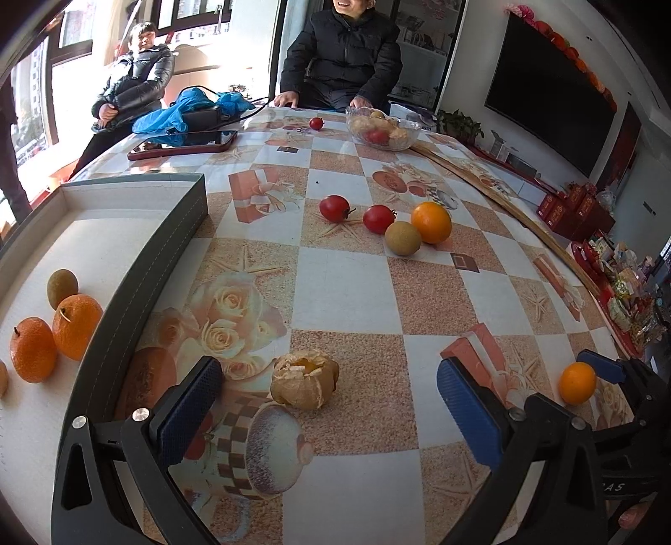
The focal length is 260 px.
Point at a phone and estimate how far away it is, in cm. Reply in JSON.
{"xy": [182, 144], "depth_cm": 27.1}
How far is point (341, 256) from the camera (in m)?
0.177
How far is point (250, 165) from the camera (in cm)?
25.0
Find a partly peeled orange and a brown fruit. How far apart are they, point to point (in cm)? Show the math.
Partly peeled orange: pixel (303, 379), depth ≈ 9.2 cm
Brown fruit: pixel (402, 237), depth ≈ 17.4 cm
Difference across the image ≈ 9.2 cm
Depth difference = 17.4 − 9.2 = 8.2 cm
Distance = √(difference across the image² + depth difference²) = √(9.2² + 8.2²) = 12.3 cm
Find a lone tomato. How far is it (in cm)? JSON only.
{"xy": [315, 123], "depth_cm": 36.2}
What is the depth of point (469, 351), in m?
0.142
